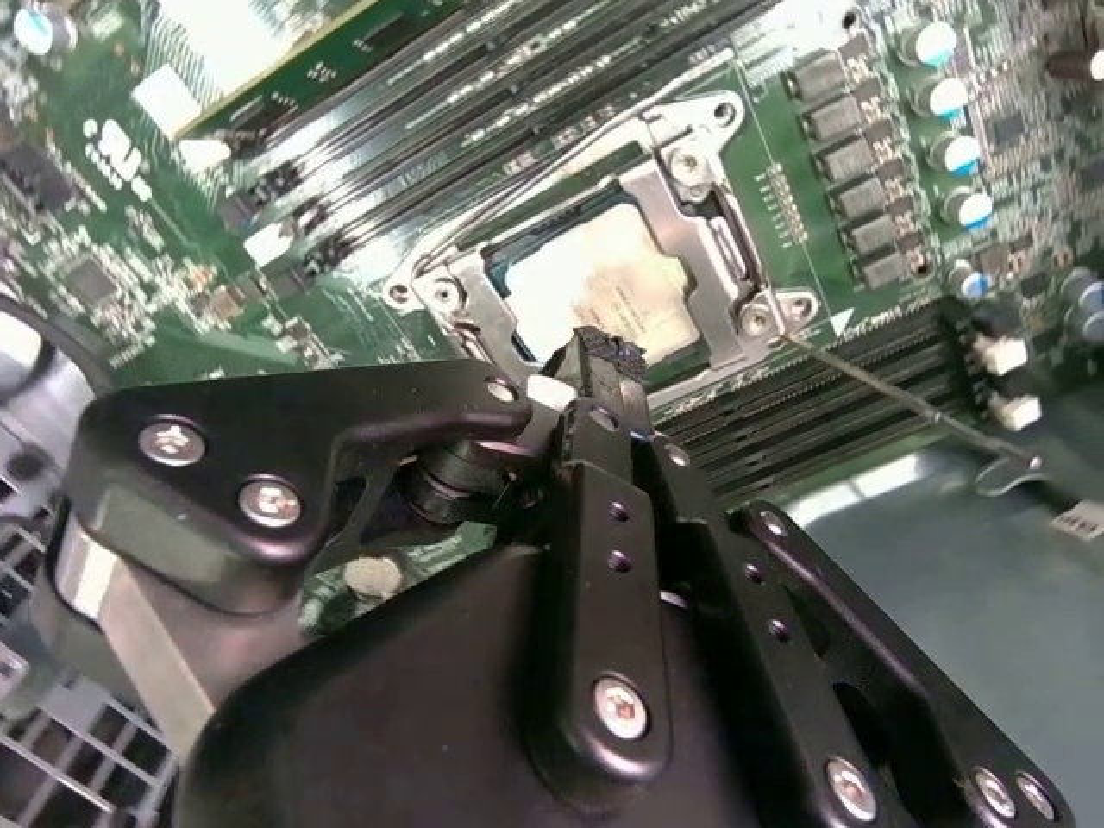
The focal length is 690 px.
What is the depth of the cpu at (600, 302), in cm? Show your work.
Real span ≈ 4.6 cm
Edge pixels: (526, 344), (678, 260)
Apparent span = sqrt((678 - 526)^2 + (344 - 260)^2) = 174 px
Distance from the camera = focal length * real span / apparent span = 690 * 4.6 / 174 = 18.2 cm
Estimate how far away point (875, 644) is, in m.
0.098
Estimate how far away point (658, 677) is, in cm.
6.8
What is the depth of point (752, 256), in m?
0.176
